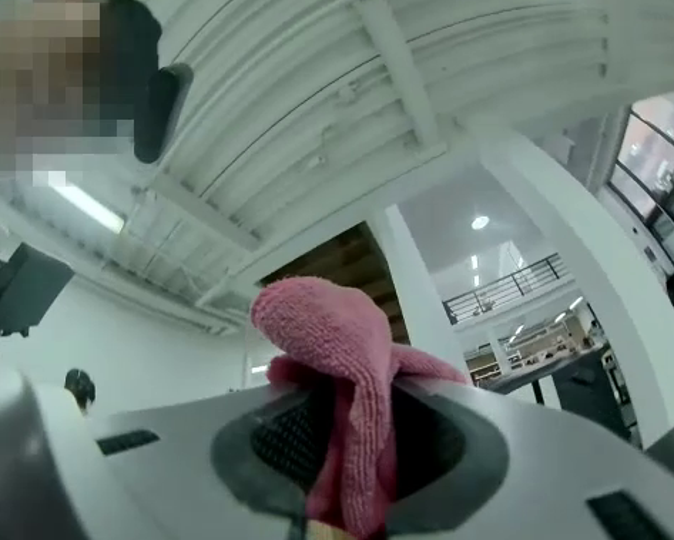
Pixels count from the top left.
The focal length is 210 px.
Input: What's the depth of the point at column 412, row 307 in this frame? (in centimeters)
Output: 115.3 cm
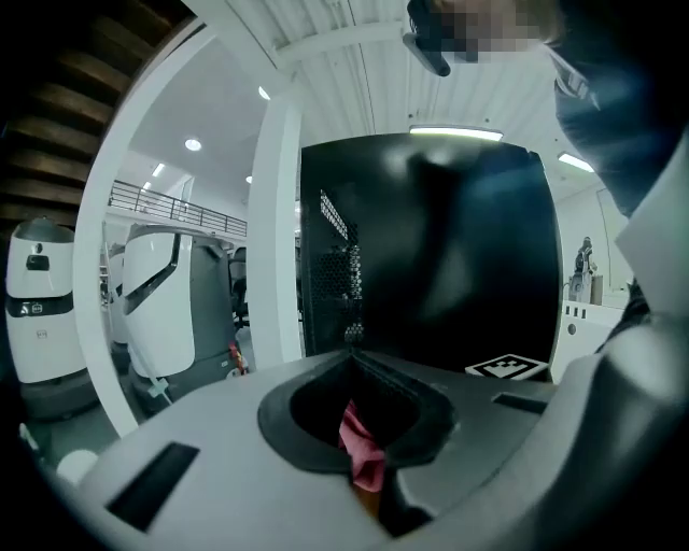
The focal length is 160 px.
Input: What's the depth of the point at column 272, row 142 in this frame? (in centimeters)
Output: 92.8 cm
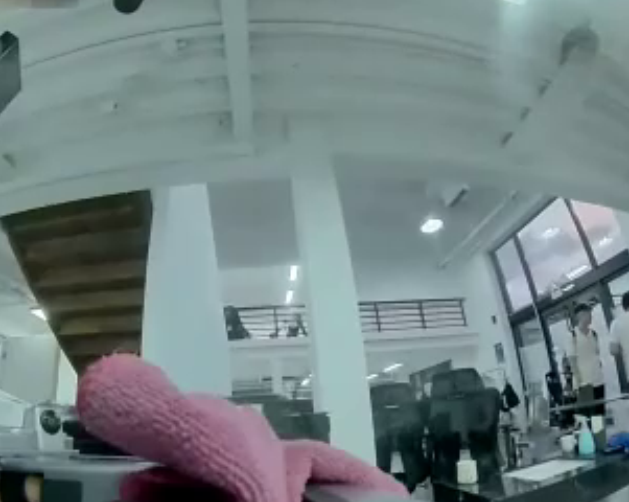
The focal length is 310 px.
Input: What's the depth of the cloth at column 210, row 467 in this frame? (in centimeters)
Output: 6.3 cm
